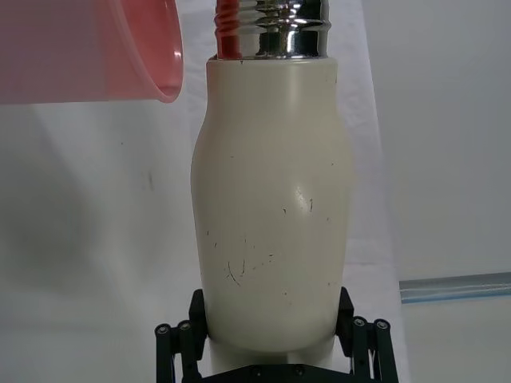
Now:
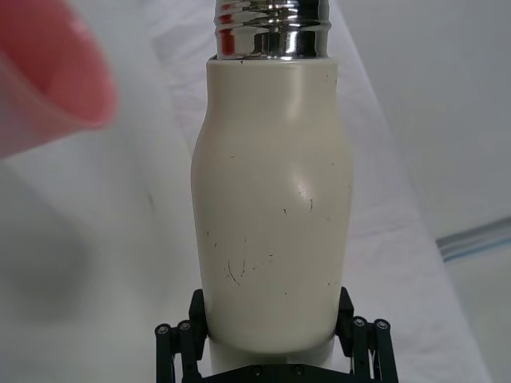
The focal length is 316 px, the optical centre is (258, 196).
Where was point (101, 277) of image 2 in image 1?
[93, 249]
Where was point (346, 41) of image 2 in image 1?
[366, 76]
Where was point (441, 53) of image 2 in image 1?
[441, 111]
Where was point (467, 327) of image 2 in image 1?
[409, 370]
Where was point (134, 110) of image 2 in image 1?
hidden
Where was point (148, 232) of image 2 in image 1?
[141, 211]
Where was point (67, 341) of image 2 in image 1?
[50, 311]
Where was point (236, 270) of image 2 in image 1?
moved
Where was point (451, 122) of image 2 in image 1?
[434, 176]
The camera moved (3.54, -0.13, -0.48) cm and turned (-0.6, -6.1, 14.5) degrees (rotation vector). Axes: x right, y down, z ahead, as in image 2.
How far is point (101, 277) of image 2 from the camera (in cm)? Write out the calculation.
In image 1: (93, 249)
Lens distortion: small
Without the rotation = (93, 249) rotated by (0.6, 6.1, -14.5) degrees = (151, 277)
Disparity in x = 151 - 101 = 50 px
Pixels from centre = 151 - 258 = -107 px
Depth = (focal length × move right - pixels from centre × move ahead) / disparity = (316 × 3.54 - (-107) × (-0.48)) / 50 = (1118.64 - 51.36) / 50 = 1067.28 / 50 = 21.3 cm
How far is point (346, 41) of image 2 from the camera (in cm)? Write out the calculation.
In image 1: (366, 76)
Lens distortion: small
Without the rotation = (366, 76) rotated by (0.6, 6.1, -14.5) degrees = (369, 39)
Disparity in x = 369 - 346 = 23 px
Pixels from centre = 369 - 258 = 111 px
Depth = (focal length × move right - pixels from centre × move ahead) / disparity = (316 × 3.54 - 111 × (-0.48)) / 23 = (1118.64 - (-53.28)) / 23 = 1171.92 / 23 = 51.0 cm
